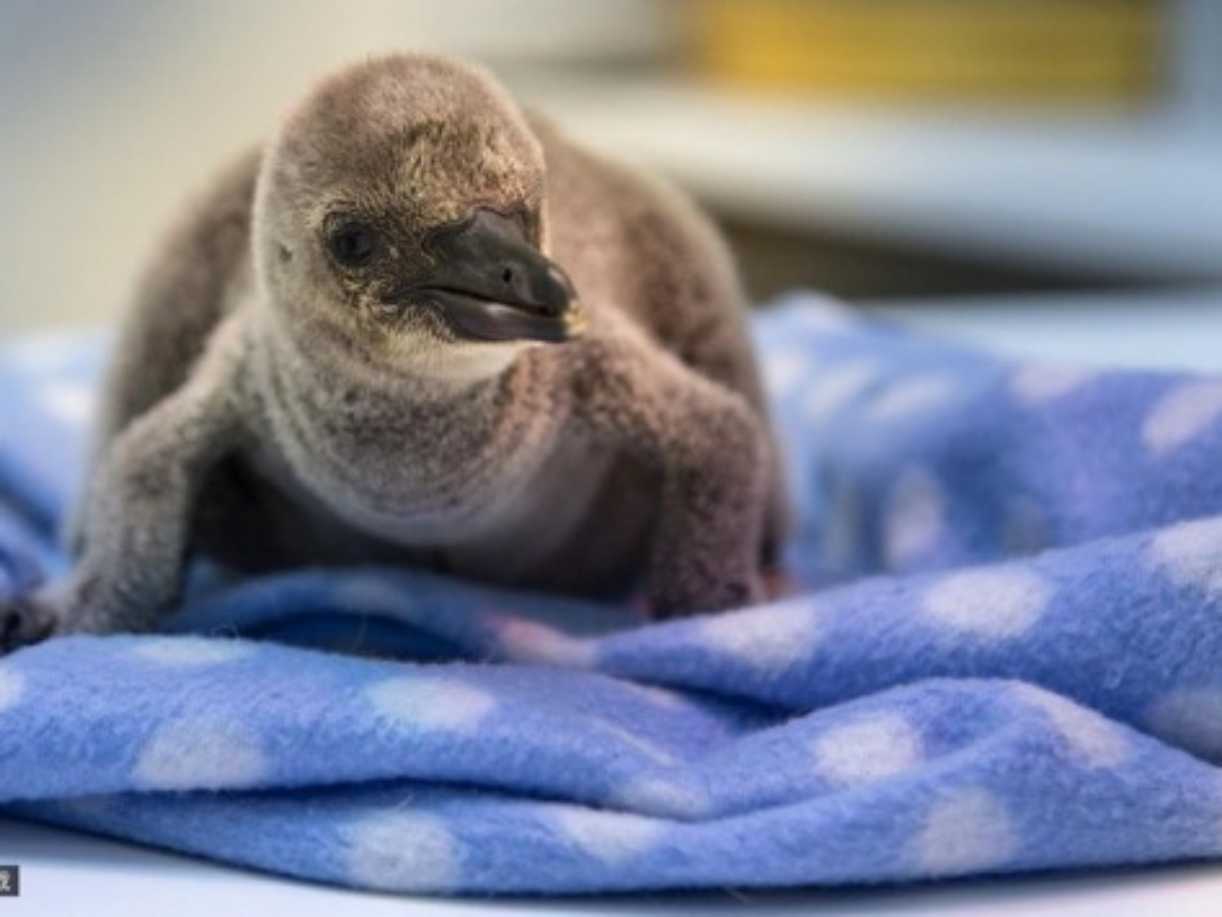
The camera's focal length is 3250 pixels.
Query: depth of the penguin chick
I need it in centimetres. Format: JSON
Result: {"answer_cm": 48}
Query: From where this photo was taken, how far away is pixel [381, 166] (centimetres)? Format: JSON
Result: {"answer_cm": 46}
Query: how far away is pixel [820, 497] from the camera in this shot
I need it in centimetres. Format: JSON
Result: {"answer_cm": 61}
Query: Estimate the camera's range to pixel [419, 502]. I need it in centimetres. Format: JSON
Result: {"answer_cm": 50}
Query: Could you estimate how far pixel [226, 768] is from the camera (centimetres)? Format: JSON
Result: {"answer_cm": 43}
